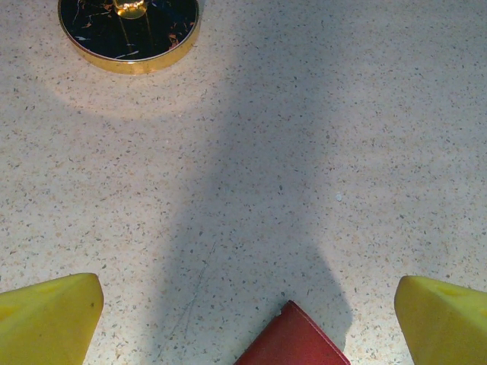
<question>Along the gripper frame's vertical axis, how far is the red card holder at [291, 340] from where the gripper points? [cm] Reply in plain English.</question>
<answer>It's 16.1 cm down in the gripper's frame.</answer>
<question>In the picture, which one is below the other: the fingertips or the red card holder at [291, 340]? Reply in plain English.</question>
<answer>The red card holder at [291, 340] appears below the fingertips in the picture.</answer>
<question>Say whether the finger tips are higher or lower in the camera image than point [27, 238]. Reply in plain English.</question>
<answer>In the camera image, the finger tips appear lower than point [27, 238].</answer>
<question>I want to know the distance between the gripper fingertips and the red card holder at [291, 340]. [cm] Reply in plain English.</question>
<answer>19.1 cm in a straight line.</answer>
